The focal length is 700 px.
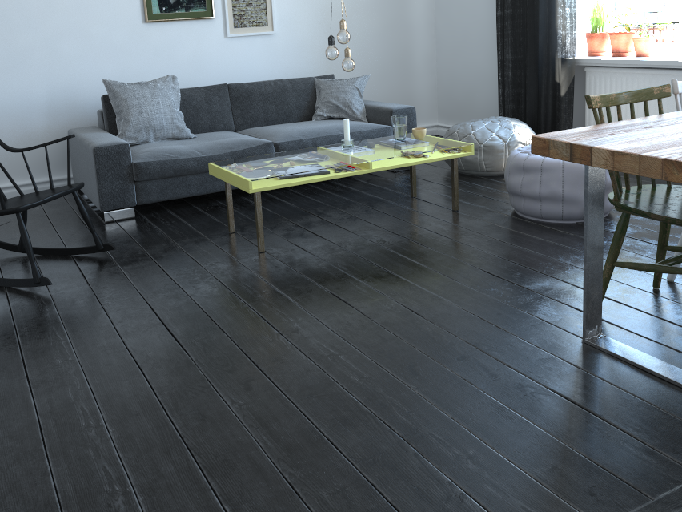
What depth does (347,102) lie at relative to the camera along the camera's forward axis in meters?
5.39

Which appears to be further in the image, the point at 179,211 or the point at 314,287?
the point at 179,211

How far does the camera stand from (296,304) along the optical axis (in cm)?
296

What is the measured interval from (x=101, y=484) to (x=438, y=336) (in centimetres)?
125

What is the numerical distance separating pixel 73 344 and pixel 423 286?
143cm

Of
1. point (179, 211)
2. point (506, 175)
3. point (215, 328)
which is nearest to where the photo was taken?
point (215, 328)

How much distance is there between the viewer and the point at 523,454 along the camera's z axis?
194 cm

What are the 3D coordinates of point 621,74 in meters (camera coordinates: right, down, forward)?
(1.96, -1.26, 4.86)

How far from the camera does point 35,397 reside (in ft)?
7.65

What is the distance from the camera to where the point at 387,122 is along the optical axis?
5195 millimetres

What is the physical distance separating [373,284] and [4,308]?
1603mm

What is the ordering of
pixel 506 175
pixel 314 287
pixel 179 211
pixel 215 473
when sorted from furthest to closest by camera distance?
pixel 179 211, pixel 506 175, pixel 314 287, pixel 215 473

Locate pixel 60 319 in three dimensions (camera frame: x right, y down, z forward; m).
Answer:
(-1.15, 0.26, 2.93)

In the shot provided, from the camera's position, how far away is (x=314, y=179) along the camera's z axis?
358 centimetres

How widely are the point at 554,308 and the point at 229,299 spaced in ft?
4.33

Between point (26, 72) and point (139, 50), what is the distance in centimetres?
83

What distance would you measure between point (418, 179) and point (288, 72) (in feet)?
5.38

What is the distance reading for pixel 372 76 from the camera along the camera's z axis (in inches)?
247

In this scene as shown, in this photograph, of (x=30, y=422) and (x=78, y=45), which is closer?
(x=30, y=422)

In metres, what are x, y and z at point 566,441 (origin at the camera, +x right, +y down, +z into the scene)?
(0.60, 0.49, 1.99)

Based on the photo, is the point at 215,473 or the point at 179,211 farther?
the point at 179,211

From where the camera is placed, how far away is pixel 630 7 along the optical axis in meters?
5.19

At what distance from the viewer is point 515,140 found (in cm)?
487
